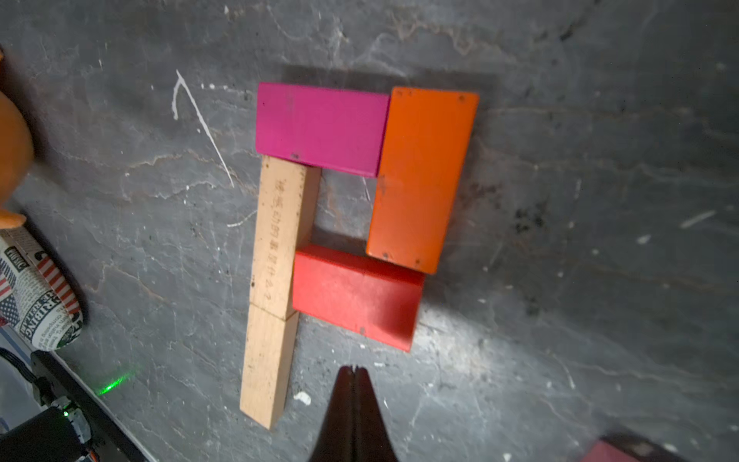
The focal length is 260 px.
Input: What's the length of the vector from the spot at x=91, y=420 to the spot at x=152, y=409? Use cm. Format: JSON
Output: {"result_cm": 11.0}
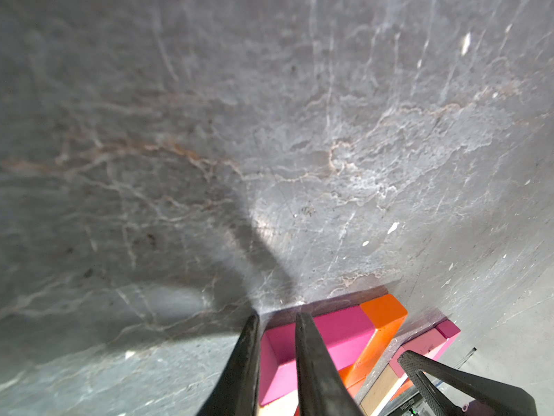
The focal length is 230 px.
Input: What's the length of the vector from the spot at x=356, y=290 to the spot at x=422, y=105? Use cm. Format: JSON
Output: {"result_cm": 8.7}
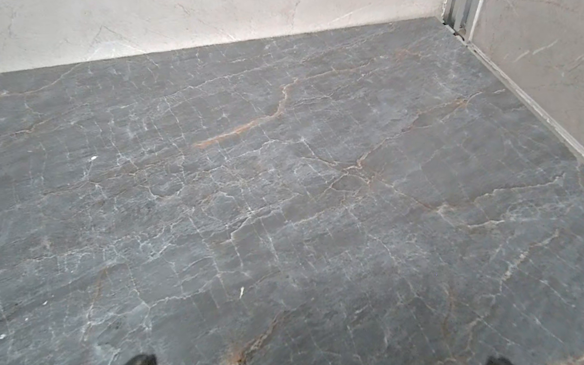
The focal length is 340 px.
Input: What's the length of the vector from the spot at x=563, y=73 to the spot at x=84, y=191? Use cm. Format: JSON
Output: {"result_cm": 43.9}
